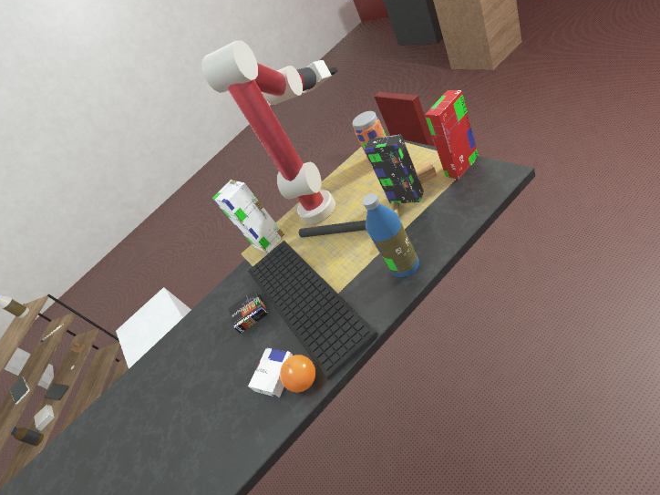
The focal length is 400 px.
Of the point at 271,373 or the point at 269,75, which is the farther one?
the point at 269,75

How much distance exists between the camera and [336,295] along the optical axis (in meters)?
0.88

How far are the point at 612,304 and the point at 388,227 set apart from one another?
1.26 meters

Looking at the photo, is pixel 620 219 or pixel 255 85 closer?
pixel 255 85

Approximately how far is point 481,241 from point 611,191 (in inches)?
23.63

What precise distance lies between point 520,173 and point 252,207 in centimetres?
64.8

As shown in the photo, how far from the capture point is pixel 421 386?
5.426 feet

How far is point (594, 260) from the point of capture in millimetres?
1677

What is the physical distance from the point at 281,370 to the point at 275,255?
38.1cm

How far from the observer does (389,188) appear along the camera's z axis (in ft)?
3.21

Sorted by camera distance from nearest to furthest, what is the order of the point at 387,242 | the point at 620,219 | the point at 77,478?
the point at 387,242, the point at 77,478, the point at 620,219

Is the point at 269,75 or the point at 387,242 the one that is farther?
the point at 269,75

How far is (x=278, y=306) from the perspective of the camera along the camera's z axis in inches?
36.98

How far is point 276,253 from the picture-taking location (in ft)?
3.51

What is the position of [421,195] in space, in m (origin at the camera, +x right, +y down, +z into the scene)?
(0.225, -0.128, 0.984)

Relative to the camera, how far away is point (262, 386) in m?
0.79

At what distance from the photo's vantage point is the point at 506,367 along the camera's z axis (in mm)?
1554

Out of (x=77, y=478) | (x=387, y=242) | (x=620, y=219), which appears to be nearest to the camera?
(x=387, y=242)

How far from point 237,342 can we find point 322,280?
0.821 feet

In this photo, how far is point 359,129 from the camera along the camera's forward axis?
107.9 centimetres

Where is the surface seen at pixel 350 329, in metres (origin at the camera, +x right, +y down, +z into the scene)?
(0.041, 0.164, 0.801)

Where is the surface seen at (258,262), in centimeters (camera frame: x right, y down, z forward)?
(-19.6, 4.0, 108.8)

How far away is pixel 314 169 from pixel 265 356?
499 mm
